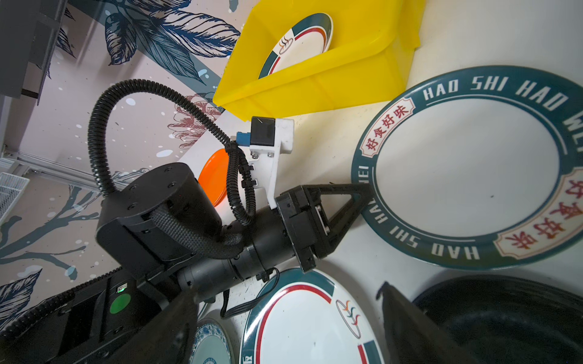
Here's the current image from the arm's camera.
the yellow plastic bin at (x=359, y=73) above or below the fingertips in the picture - Above.
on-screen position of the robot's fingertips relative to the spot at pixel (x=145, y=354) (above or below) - Above.
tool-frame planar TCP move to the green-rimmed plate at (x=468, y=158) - 16.5 centimeters right, 1.9 centimeters up.
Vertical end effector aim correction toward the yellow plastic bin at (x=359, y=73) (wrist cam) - Up.
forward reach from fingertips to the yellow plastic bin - 20.5 centimeters.
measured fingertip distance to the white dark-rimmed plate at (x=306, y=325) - 17.5 centimeters.
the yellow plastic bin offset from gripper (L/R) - 7.9 centimeters right.
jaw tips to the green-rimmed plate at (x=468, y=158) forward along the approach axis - 11.8 centimeters.
